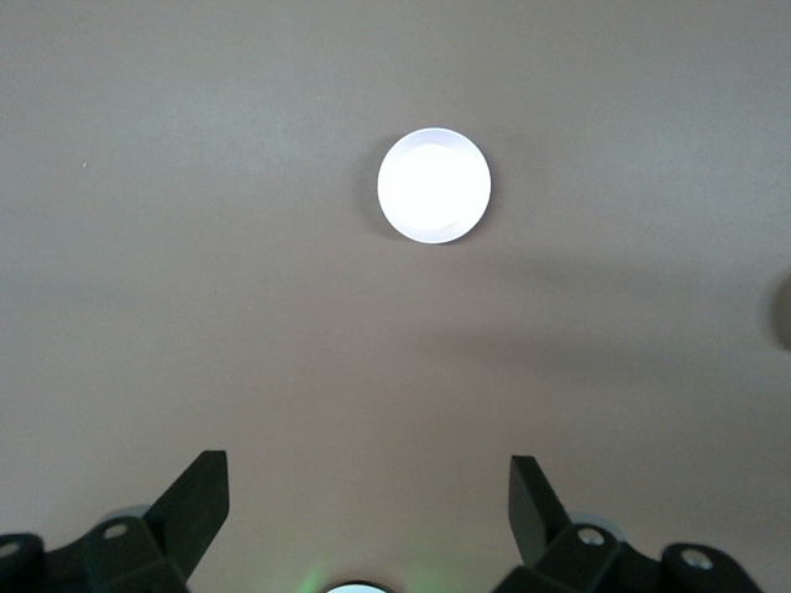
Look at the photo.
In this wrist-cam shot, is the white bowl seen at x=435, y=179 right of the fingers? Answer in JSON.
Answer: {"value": true}
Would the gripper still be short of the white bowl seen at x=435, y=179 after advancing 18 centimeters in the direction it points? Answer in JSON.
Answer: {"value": true}
